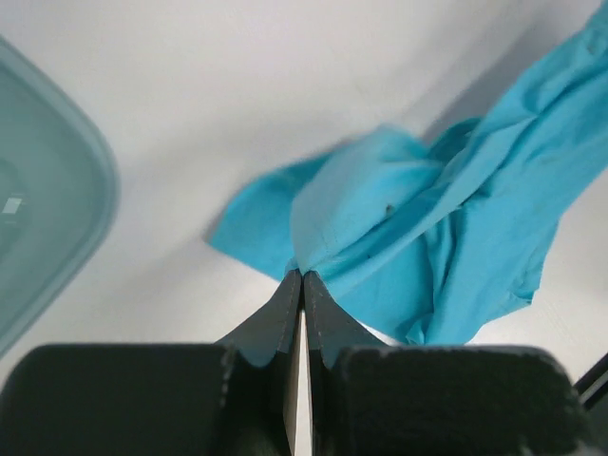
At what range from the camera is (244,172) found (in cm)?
38.1

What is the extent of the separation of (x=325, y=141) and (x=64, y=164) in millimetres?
257

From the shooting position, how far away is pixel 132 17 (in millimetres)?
355

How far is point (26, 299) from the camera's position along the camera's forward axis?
35.5 centimetres

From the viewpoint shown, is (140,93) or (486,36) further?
(486,36)

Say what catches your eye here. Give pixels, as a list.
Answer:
- t-shirt (399,228)

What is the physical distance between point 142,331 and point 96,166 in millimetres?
169

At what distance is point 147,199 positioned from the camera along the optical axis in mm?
369

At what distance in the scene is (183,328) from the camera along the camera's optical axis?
38.1cm

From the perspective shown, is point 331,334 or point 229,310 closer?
point 331,334

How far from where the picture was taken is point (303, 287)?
0.399 feet

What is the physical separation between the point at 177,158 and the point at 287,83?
5.43 inches

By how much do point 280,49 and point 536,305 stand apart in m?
0.42

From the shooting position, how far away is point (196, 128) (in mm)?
371

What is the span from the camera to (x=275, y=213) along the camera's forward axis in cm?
37.7

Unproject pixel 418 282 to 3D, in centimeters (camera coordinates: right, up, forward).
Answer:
(8.7, -3.2, 26.9)

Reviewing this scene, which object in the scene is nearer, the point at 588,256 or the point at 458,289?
the point at 458,289

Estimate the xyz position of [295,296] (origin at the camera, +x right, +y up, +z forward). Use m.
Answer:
(-0.001, -0.017, 0.111)
